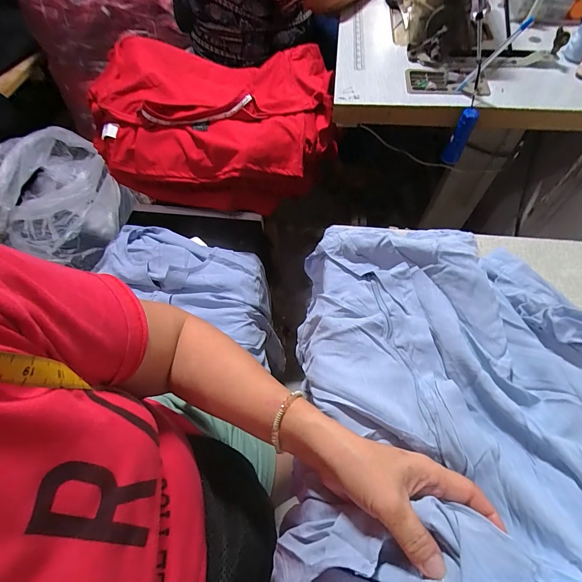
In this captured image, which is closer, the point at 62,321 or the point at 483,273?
the point at 62,321

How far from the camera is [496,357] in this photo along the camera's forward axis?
0.334 m

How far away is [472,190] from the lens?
2.804ft

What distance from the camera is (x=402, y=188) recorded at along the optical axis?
4.005 feet

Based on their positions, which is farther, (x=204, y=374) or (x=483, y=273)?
(x=483, y=273)

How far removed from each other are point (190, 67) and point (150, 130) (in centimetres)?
18.0

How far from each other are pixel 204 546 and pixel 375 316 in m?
0.286

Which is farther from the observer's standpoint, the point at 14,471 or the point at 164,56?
the point at 164,56

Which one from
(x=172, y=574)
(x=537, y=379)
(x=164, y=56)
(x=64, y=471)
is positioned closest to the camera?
(x=64, y=471)

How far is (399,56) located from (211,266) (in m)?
0.601

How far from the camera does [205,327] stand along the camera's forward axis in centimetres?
35.8

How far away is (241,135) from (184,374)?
1.745 ft

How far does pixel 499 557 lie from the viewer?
21.5 cm

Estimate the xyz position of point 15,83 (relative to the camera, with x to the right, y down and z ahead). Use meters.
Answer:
(-0.968, -0.729, 1.160)

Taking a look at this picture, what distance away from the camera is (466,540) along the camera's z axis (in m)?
0.222

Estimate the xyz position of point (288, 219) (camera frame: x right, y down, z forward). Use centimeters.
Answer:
(-1.2, -30.3, 139.6)

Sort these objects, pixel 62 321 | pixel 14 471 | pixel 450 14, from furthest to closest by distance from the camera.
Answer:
pixel 450 14, pixel 62 321, pixel 14 471

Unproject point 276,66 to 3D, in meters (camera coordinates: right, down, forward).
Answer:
(-0.035, -0.533, 0.781)

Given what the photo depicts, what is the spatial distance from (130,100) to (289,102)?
1.136 feet

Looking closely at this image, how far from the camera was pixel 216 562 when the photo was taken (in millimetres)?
319

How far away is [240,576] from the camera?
0.319 metres

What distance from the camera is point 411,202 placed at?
1264 millimetres

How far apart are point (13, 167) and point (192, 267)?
0.793 m
